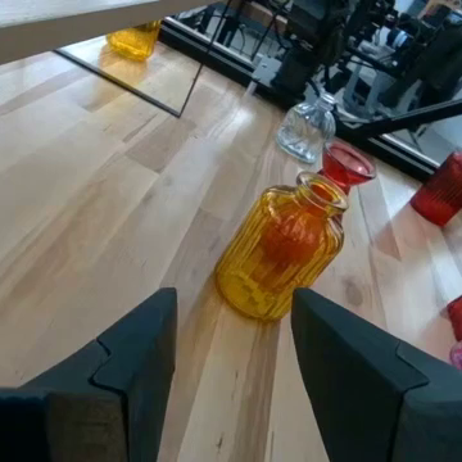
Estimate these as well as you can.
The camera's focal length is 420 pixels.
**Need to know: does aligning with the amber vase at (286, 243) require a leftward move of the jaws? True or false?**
False.

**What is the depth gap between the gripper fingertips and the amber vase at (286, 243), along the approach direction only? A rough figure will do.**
5 in.

